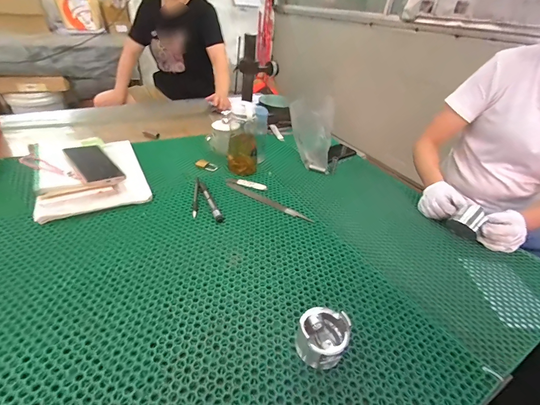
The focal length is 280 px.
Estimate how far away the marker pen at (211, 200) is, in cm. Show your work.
Opposite edges: (199, 181), (222, 221)
True size across the line of sight ≈ 10.4 cm
Size in the image = √((222 − 199)² + (221 − 181)²) = 46 px
Depth = focal length × true size / size in the image = 280 × 10.4 / 46 = 63.3 cm
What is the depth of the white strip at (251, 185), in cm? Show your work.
Opposite edges: (236, 181), (267, 188)
True size across the line of sight ≈ 8.0 cm
Size in the image = √((267 − 236)² + (188 − 181)²) = 32 px
Depth = focal length × true size / size in the image = 280 × 8.0 / 32 = 70.0 cm
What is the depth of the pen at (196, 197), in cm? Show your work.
Opposite edges: (196, 177), (194, 218)
True size across the line of sight ≈ 9.5 cm
Size in the image = √((196 − 194)² + (218 − 177)²) = 41 px
Depth = focal length × true size / size in the image = 280 × 9.5 / 41 = 64.9 cm
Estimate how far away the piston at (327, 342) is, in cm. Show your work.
Opposite edges: (323, 307), (323, 370)
True size across the line of sight ≈ 8.3 cm
Size in the image = 370 − 307 = 63 px
Depth = focal length × true size / size in the image = 280 × 8.3 / 63 = 36.9 cm
